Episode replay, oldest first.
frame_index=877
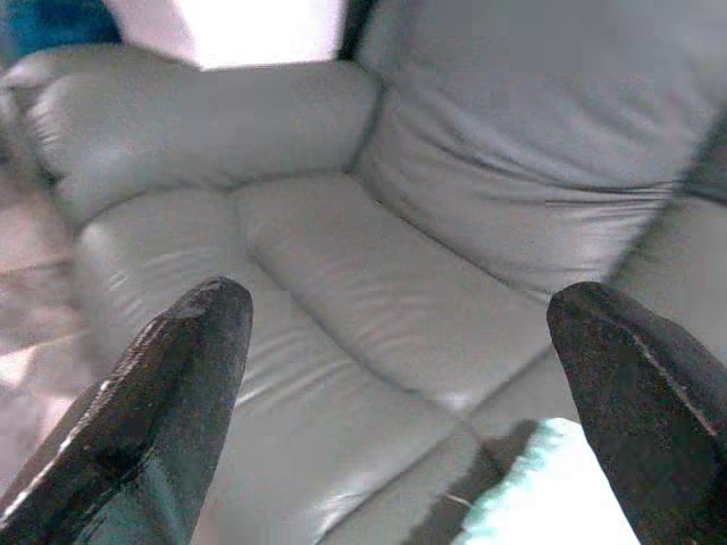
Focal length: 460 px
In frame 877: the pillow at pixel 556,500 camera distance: 35.2 centimeters
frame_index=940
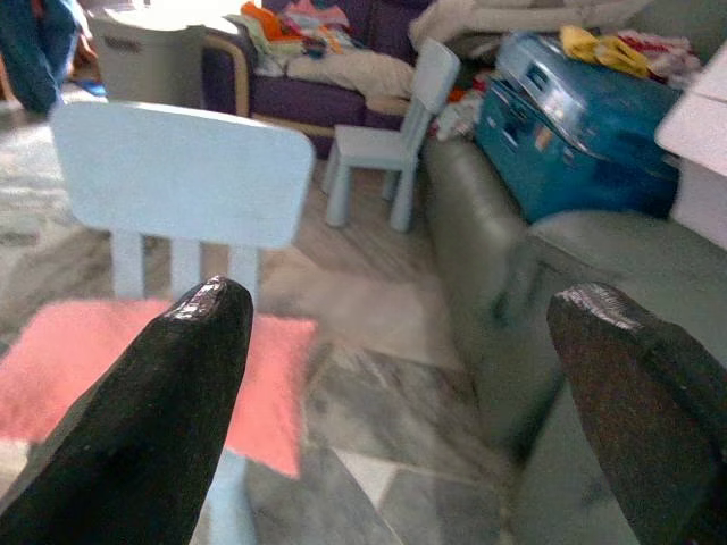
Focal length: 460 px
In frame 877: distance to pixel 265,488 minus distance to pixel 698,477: 37.2 centimeters
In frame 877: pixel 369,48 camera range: 98.2 centimeters
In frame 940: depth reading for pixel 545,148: 90.4 centimeters
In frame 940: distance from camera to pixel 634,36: 134.4 centimeters
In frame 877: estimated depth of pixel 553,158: 70.7 centimeters
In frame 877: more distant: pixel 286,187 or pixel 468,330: pixel 286,187
